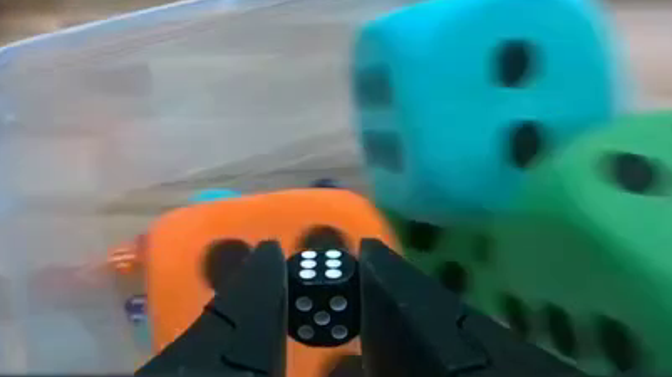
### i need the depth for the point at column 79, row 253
299mm

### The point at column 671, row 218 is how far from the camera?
146mm

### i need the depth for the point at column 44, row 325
285mm

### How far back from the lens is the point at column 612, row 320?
148mm

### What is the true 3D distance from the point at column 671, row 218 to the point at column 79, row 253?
279mm

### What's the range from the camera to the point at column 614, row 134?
171mm

